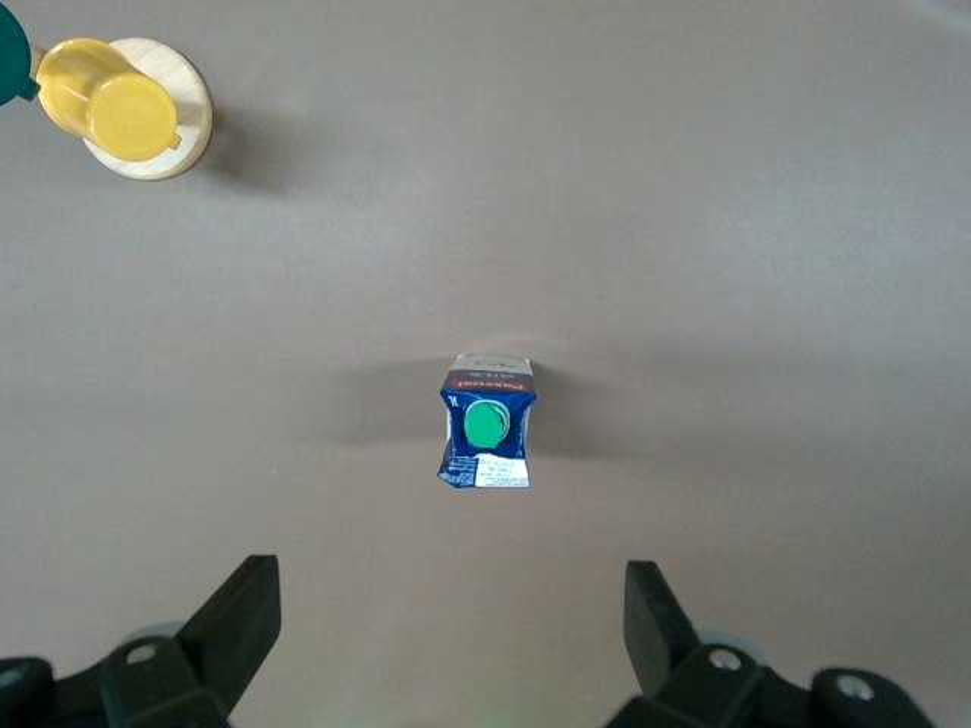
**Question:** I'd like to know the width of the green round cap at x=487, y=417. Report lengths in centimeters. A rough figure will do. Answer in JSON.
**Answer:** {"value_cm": 3}

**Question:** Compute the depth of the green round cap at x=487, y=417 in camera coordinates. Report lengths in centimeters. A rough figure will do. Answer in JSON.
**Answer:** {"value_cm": 42}

